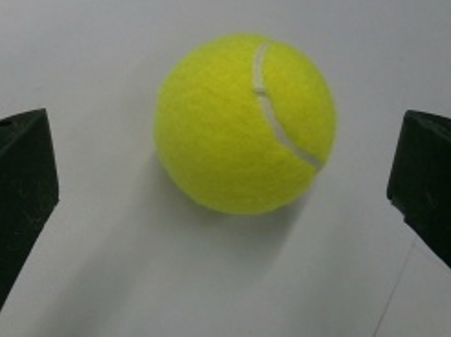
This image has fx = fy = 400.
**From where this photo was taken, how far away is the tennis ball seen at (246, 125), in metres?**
About 0.120m.

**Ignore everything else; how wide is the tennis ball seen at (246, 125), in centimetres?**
Something like 6.1cm.

